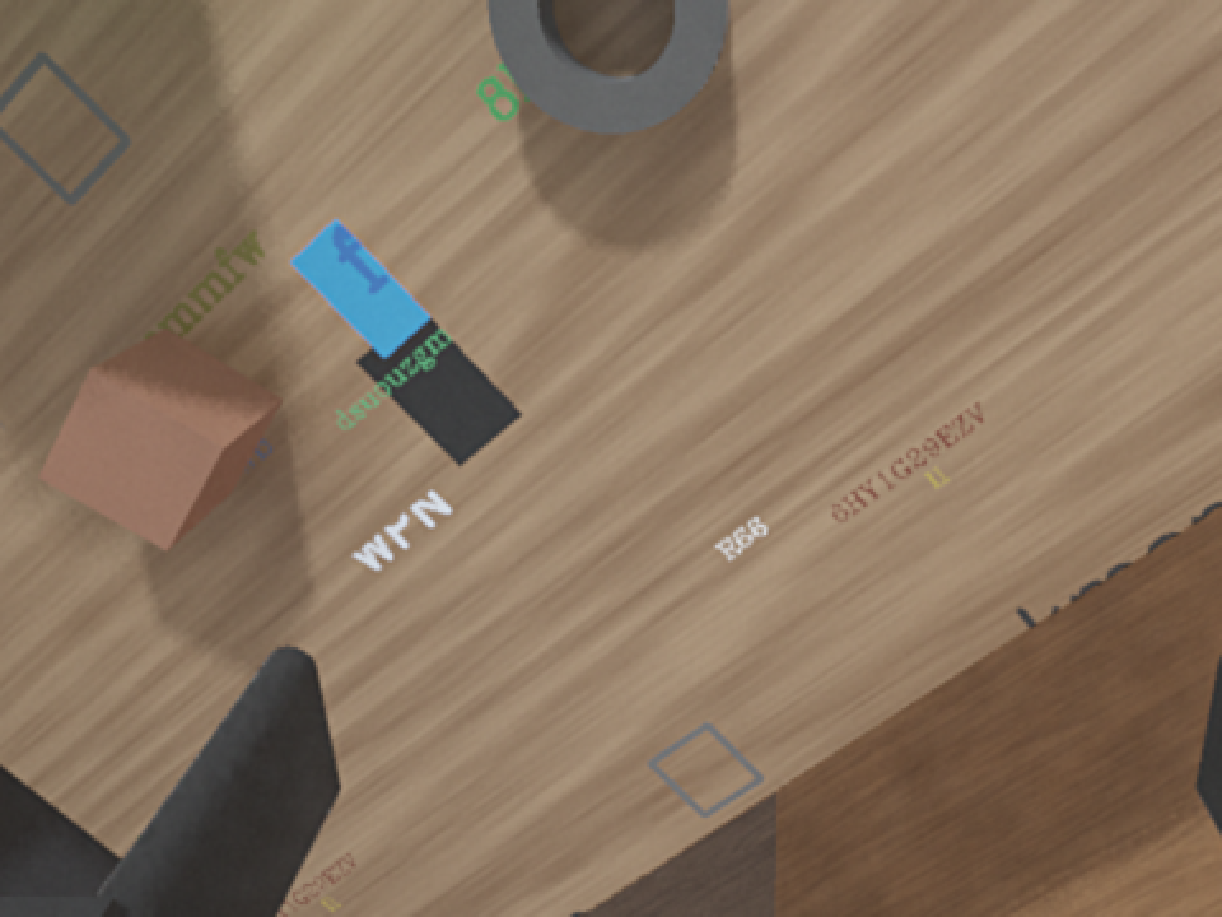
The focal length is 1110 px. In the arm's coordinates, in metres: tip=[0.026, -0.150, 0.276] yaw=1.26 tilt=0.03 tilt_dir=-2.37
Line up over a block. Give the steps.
Block: pixel (159, 436)
Spot straight below the gripper: (777, 268)
Offset right in the image ≈ -0.158 m
Offset up in the image ≈ -0.033 m
Image right, in the arm's axes = (cos(yaw), sin(yaw)) = (cos(1.26), sin(1.26)) = (0.306, 0.952)
Image up, in the arm's axes = (-sin(yaw), cos(yaw)) = (-0.952, 0.306)
Move = offset right × image right + offset up × image up = -0.158 × (0.306, 0.952) + (-0.033) × (-0.952, 0.306) = (-0.017, -0.161) m
Goal = tip + move = (0.026, -0.150) + (-0.017, -0.161) = (0.009, -0.311) m
Length of the move = √((-0.017)² + (-0.161)²) = 0.162 m
Lined up to begin with (within 0.02 m)? 0.162 ≥ 0.02, so no
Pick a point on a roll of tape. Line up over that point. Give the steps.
Roll of tape: pixel (586, 87)
Spot straight below the gripper: (777, 268)
Offset right in the image ≈ -0.045 m
Offset up in the image ≈ 0.049 m
Image right, in the arm's axes = (cos(yaw), sin(yaw)) = (cos(1.26), sin(1.26)) = (0.306, 0.952)
Image up, in the arm's axes = (-sin(yaw), cos(yaw)) = (-0.952, 0.306)
Move = offset right × image right + offset up × image up = -0.045 × (0.306, 0.952) + 0.049 × (-0.952, 0.306) = (-0.060, -0.028) m
Goal = tip + move = (0.026, -0.150) + (-0.060, -0.028) = (-0.034, -0.178) m
Length of the move = √((-0.060)² + (-0.028)²) = 0.066 m
Lined up to begin with (within 0.02 m)? 0.066 ≥ 0.02, so no
